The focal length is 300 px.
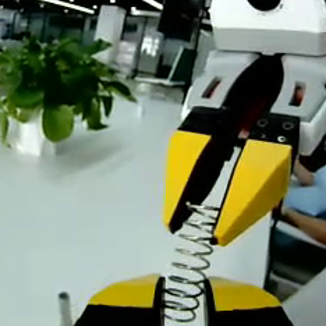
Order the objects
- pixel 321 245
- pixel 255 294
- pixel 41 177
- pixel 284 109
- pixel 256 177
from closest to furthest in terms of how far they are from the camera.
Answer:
1. pixel 255 294
2. pixel 256 177
3. pixel 284 109
4. pixel 41 177
5. pixel 321 245

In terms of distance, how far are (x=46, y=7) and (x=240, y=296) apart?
22.150 ft

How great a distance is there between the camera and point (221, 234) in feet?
0.351

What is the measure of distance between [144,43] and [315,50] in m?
5.965

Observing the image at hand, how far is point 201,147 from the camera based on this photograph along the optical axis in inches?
5.40

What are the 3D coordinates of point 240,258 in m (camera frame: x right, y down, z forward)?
(0.126, 0.158, 0.458)

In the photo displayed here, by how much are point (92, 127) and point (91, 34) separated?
224.23 inches

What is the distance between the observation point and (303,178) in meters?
1.201

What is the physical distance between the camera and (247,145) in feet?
0.415

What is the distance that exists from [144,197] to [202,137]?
0.472 metres

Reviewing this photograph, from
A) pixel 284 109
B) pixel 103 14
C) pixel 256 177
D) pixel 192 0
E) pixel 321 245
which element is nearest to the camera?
pixel 256 177

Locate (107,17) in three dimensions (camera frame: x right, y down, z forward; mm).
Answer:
(-1125, -2877, 5309)

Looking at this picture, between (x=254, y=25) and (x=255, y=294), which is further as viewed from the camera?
(x=254, y=25)

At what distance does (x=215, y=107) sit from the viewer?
153mm

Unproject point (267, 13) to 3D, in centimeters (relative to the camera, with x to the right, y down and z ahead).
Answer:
(6.1, -8.8, 15.0)

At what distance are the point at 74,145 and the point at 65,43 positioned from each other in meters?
0.302

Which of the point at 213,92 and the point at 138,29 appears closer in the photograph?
the point at 213,92

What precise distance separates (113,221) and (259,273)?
0.259 m

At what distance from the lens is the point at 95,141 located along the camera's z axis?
872 mm

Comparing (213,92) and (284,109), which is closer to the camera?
(284,109)

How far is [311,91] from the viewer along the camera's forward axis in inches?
5.54

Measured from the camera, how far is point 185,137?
14.4 centimetres

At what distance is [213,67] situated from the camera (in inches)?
7.07
